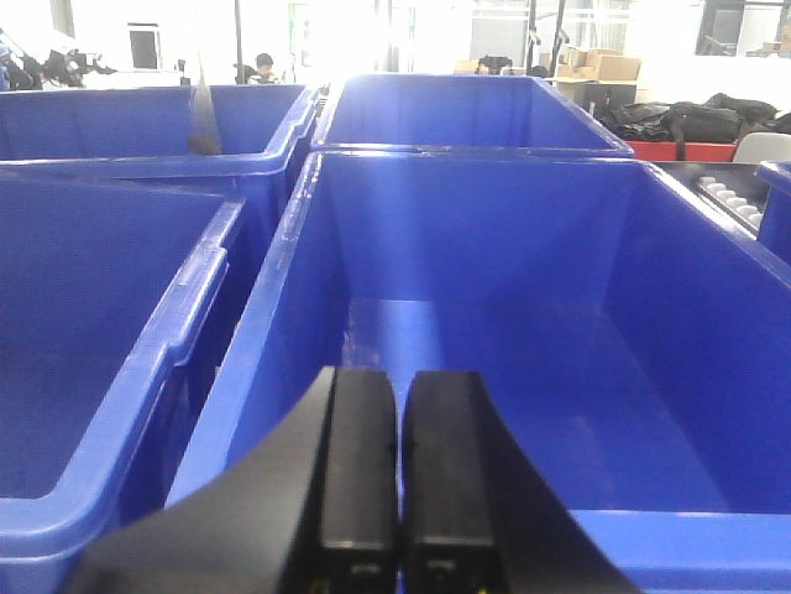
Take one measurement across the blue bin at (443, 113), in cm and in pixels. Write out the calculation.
Real size ≈ 34.0 cm
Edges: (325, 110), (591, 118)
Size in the image = sqrt((591 - 325)^2 + (118 - 110)^2) = 266 px
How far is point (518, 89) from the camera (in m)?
1.023
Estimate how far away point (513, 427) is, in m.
0.506
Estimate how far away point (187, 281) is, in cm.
38.3
